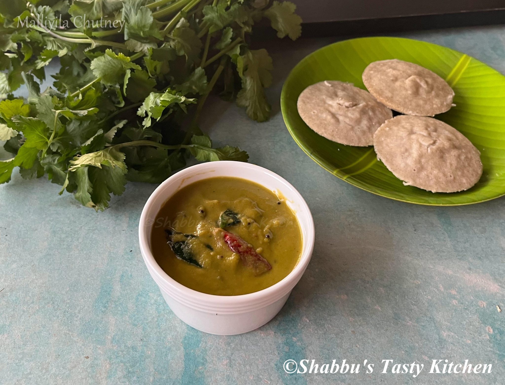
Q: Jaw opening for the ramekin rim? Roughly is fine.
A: 86 mm.
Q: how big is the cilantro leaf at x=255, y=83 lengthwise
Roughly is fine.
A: 51 mm.
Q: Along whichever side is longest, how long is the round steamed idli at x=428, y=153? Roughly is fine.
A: 74 mm.
